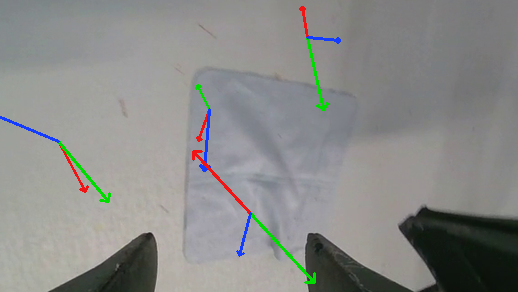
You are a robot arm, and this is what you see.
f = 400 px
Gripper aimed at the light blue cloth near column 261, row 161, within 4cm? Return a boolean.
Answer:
False
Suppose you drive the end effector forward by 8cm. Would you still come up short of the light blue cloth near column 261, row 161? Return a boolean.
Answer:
True
